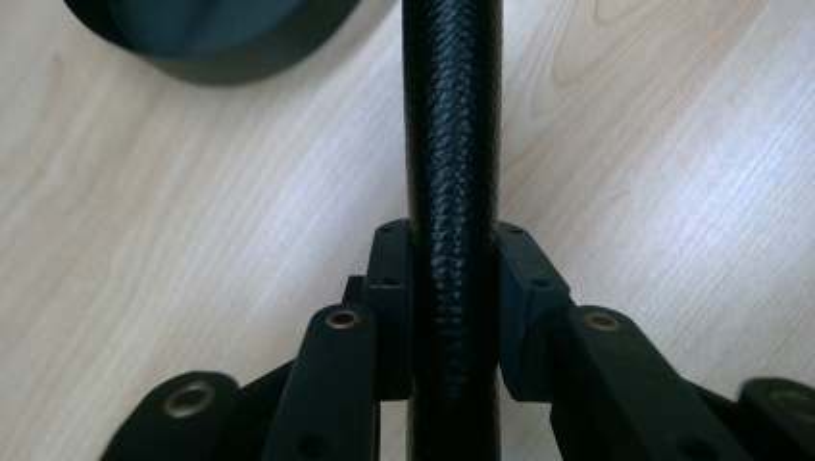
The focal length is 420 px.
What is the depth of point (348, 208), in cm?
18.4
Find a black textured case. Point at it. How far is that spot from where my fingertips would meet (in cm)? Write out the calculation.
Where the fingertips would meet: at (443, 258), depth ≈ 11.4 cm
Black textured case: at (452, 145), depth ≈ 8.6 cm
Forward = object depth − fingertip depth = 8.6 − 11.4 = -2.8 cm
Right of the fingertips ≈ 0.0 cm
Down from the fingertips ≈ -2.5 cm
Straight-line distance = √(forward² + right² + down²) = √((-2.8)² + 0.0² + (-2.5)²) = 3.8 cm
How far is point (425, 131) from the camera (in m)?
0.09
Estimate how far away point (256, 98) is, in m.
0.20
